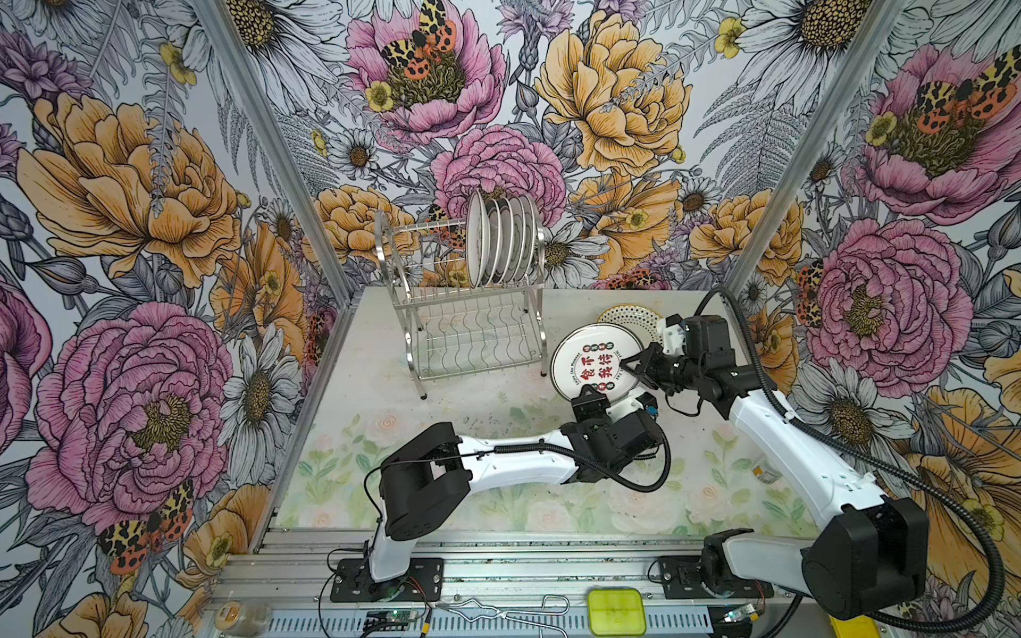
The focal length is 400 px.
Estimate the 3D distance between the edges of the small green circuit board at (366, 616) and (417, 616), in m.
0.099
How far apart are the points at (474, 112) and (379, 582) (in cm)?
90.9
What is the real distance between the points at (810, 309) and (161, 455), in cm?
130.0
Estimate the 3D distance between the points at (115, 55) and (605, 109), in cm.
81.9
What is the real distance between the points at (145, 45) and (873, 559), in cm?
114.8
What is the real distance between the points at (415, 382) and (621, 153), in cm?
72.3
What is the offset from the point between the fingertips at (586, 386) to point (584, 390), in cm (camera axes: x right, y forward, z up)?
-0.8, -1.8, -0.5
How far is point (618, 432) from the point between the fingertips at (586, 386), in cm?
20.9
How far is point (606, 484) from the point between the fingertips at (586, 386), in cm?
23.0
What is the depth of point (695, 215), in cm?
107.4
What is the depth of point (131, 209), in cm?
58.5
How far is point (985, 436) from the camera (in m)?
0.592
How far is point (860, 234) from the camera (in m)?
0.804
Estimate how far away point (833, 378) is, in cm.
87.7
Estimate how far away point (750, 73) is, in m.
0.824
